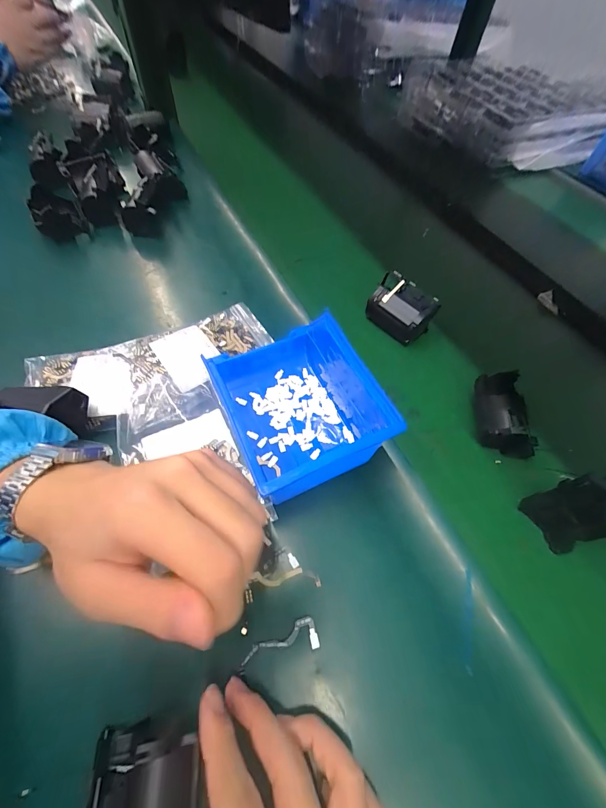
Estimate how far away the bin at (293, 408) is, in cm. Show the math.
Opposite edges: (277, 340), (340, 475)
Real size: about 12.5 cm
Size in the image = sqrt((340 - 277)^2 + (475 - 340)^2) = 149 px
Focal length: about 320 px
Depth = focal length * real size / size in the image = 320 * 12.5 / 149 = 26.8 cm
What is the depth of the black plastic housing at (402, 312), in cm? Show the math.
Opposite edges: (374, 291), (428, 328)
Real size: about 7.3 cm
Size in the image = sqrt((428 - 374)^2 + (328 - 291)^2) = 65 px
Depth = focal length * real size / size in the image = 320 * 7.3 / 65 = 35.9 cm
